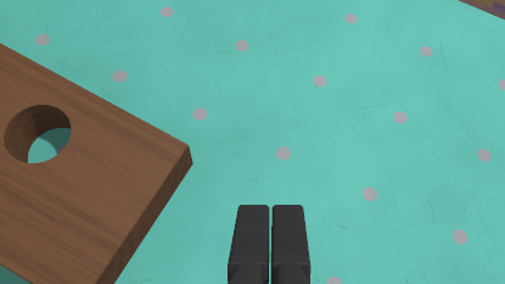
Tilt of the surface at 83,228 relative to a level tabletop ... 0 degrees
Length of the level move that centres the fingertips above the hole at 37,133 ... 4.1 inches
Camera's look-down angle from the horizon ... 67 degrees
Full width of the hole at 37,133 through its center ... 1.0 inches
